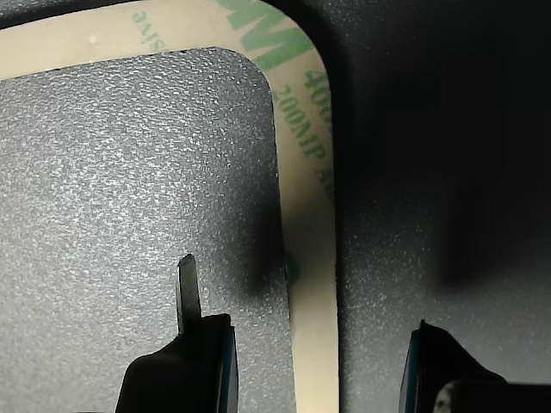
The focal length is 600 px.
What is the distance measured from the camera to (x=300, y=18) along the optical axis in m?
0.109

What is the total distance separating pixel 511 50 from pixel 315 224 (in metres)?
0.057

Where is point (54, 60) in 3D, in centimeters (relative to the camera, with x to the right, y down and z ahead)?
(-4.7, -3.3, 10.8)

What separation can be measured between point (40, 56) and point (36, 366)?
0.090 m

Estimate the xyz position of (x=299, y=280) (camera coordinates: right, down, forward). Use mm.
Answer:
(3, 13, 132)

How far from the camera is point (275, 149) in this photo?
0.402 feet

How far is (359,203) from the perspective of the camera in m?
0.127

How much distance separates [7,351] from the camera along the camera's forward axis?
0.491 ft

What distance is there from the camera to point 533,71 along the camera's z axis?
4.41 inches

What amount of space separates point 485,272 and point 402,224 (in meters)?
0.026

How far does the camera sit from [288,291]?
13.4 centimetres

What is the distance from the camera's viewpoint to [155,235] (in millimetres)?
132

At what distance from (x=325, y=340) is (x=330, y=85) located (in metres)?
0.061

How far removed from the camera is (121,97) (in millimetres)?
117

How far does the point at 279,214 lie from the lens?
12.9 centimetres

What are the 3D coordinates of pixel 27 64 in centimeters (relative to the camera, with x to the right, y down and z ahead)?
(-5.4, -3.2, 10.8)

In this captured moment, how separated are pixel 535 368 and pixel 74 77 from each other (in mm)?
141

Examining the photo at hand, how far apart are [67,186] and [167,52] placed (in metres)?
0.039
